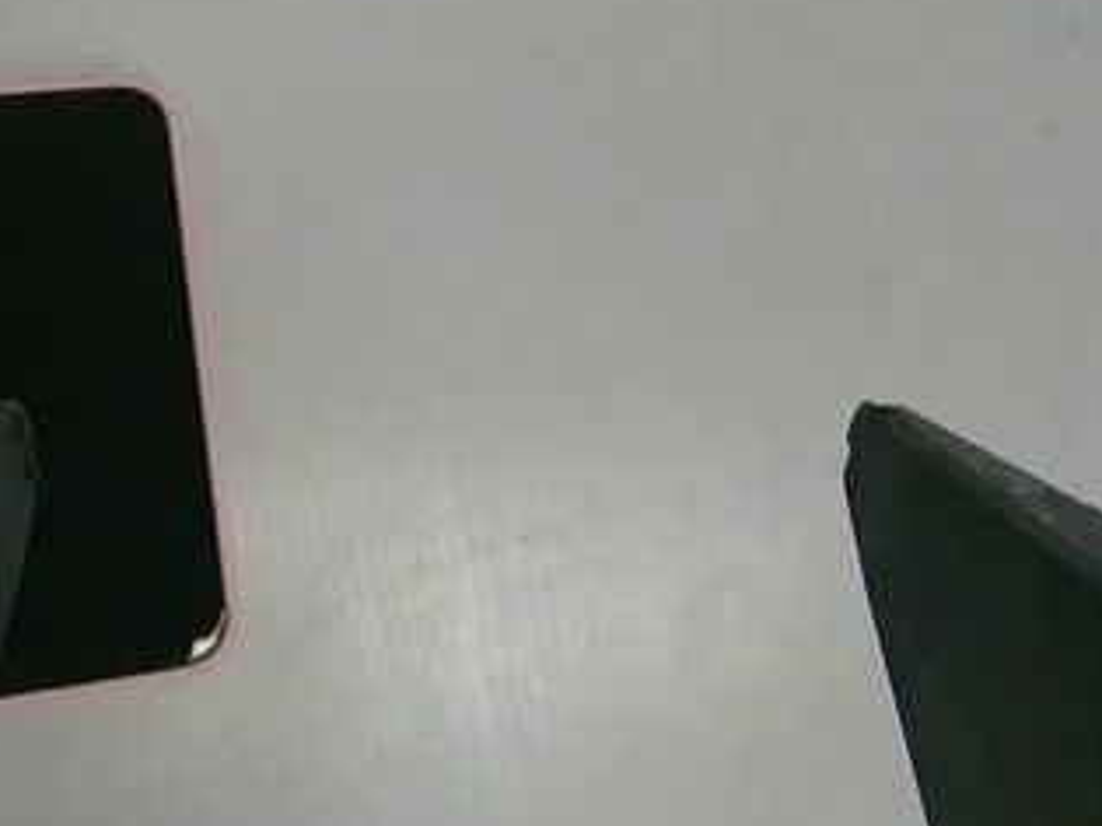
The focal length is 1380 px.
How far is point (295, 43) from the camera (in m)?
0.38
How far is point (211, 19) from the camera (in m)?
0.37
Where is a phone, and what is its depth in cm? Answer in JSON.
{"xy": [36, 257], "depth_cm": 33.6}
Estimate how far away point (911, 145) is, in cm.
41.4
